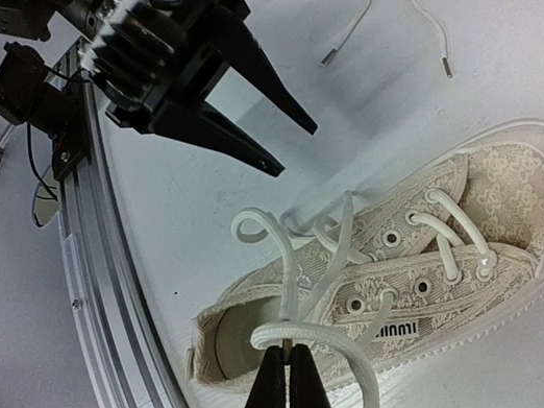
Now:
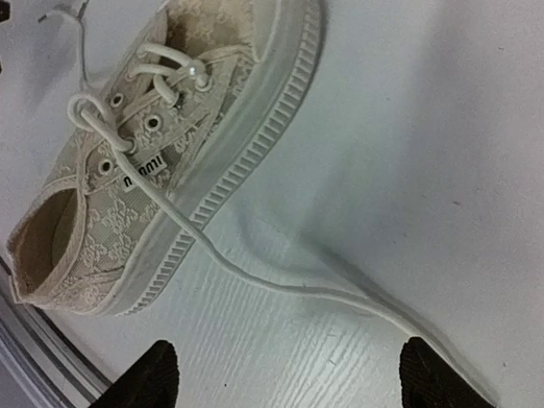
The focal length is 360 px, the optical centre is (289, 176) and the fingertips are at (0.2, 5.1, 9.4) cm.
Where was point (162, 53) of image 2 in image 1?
[455, 215]
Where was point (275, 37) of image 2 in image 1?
out of view
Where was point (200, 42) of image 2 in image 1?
[483, 210]
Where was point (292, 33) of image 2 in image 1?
out of view
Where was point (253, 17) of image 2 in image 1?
out of view
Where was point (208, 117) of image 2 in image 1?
[474, 308]
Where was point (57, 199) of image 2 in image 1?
[269, 299]
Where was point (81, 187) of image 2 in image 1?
[322, 314]
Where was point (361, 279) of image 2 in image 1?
out of view
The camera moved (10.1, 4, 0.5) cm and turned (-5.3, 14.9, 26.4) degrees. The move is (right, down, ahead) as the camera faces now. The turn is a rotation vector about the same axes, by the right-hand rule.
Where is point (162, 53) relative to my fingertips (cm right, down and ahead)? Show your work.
Same point in image 1: (455, 215)
Lens distortion: too large to triangulate
Depth by eye ≈ 16.6 cm
Right of the camera ≈ -6.4 cm
Down from the camera ≈ -6.2 cm
Offset = (right, down, depth) − fingertips = (-6.4, -6.2, 16.6) − (0.2, 5.1, 9.4) = (-6.6, -11.3, 7.2) cm
Between the fingers? no
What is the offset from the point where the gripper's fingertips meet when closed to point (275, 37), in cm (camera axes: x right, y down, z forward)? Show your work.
Same point in image 1: out of view, so can't triangulate
Depth by eye ≈ 16.4 cm
Right of the camera ≈ -0.7 cm
Down from the camera ≈ -6.7 cm
Offset = (right, down, depth) − fingertips = (-0.7, -6.7, 16.4) − (0.2, 5.1, 9.4) = (-0.9, -11.8, 7.0) cm
Between the fingers? no
